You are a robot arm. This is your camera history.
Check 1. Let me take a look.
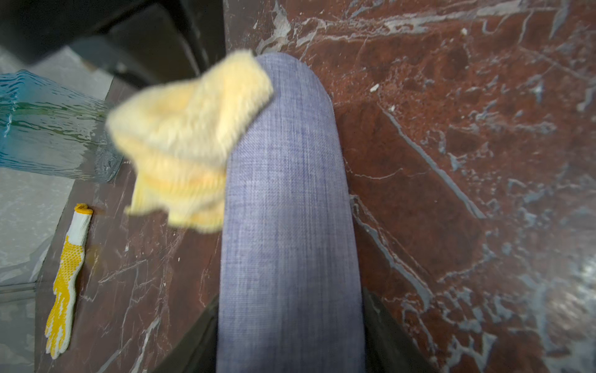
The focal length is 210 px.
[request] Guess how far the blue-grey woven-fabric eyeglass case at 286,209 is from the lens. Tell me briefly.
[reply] Looks like 7.9 cm.
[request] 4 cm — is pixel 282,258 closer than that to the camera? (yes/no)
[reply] no
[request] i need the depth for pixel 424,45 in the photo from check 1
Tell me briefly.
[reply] Approximately 11.2 cm.
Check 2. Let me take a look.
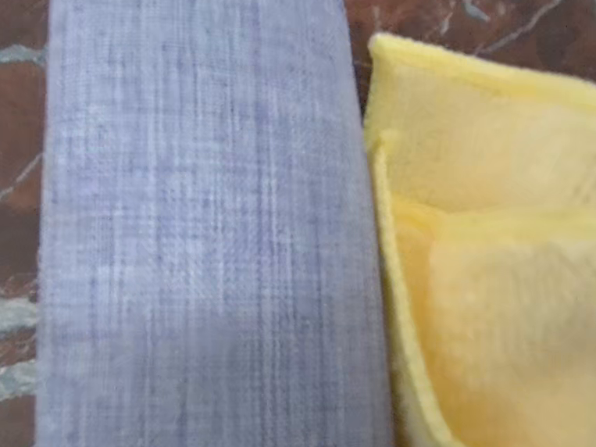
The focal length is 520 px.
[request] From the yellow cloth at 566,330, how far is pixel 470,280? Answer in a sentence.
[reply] I'd say 1.6 cm.
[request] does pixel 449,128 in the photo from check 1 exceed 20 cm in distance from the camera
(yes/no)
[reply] no
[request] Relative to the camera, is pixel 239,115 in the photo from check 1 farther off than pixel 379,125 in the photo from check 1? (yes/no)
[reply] no
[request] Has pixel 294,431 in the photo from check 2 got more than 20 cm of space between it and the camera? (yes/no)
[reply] no
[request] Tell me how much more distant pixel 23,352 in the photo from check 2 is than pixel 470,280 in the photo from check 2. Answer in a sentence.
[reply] I'd say 2.0 cm.
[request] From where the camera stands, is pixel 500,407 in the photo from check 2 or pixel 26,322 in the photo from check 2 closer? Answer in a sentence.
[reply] That's pixel 500,407 in the photo from check 2.
